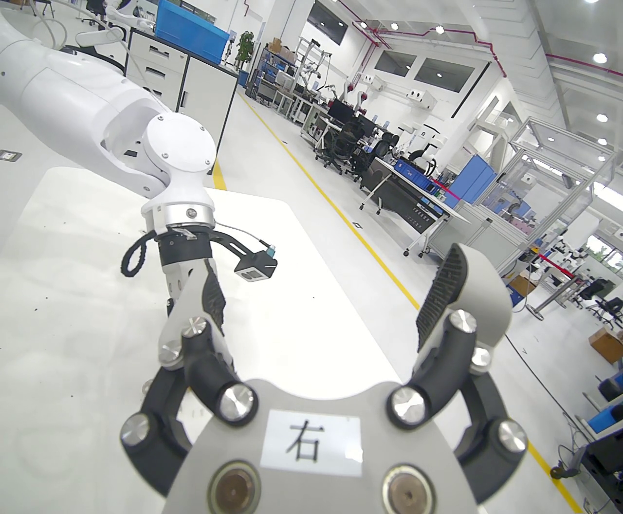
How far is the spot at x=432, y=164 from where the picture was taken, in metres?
3.836 metres
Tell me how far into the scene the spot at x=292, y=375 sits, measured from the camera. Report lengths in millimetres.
359 millimetres
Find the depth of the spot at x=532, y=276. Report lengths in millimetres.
3765 millimetres
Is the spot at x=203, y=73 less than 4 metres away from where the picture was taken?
yes
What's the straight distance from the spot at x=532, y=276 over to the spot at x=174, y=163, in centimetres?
523.4 centimetres
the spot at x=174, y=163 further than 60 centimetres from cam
no
